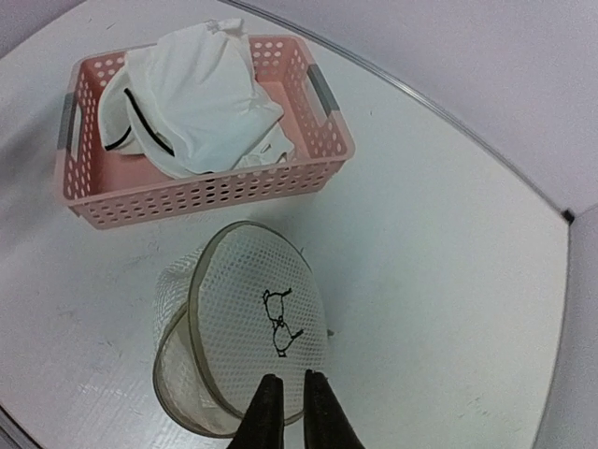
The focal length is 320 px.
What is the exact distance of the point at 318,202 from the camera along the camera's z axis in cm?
37.7

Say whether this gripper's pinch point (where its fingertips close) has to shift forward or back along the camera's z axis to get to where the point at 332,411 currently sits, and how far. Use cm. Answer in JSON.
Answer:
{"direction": "back", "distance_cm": 2.4}

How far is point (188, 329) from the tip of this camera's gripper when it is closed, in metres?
0.107

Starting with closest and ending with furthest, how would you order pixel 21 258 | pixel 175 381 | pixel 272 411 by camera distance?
1. pixel 272 411
2. pixel 175 381
3. pixel 21 258

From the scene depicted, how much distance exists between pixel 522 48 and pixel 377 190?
0.349 m

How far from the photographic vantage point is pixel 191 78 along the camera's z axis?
32.3cm

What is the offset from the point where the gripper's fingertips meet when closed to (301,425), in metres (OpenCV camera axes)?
(0.008, 0.146, 0.180)

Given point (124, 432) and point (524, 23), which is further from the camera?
point (524, 23)

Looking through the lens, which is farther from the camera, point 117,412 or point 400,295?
point 400,295

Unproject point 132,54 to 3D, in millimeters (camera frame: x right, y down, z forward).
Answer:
(-176, -186, 288)

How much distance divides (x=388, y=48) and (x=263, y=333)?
52.6cm

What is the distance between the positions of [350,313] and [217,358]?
0.185 m

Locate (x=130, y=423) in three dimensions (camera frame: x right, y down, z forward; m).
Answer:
(-0.155, 0.189, 0.239)

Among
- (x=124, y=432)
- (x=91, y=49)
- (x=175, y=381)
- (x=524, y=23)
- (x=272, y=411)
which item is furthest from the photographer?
(x=91, y=49)

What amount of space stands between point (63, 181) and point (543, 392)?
0.660m

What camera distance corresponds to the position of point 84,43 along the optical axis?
1.355 feet

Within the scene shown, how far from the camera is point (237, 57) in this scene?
13.62 inches

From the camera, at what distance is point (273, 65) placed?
1.349ft

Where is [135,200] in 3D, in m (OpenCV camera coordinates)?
(-0.143, -0.022, 0.268)

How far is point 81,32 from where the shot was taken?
0.424 metres

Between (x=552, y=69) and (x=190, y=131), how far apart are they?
21.68 inches

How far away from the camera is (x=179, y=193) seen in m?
0.286

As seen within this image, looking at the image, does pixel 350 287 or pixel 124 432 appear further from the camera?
pixel 350 287

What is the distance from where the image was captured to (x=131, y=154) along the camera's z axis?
13.63 inches

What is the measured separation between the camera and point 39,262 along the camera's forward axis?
27.5cm

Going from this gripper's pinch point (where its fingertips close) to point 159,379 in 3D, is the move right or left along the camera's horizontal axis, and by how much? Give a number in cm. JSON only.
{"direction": "left", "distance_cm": 8.4}

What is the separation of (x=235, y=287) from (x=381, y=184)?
10.52 inches
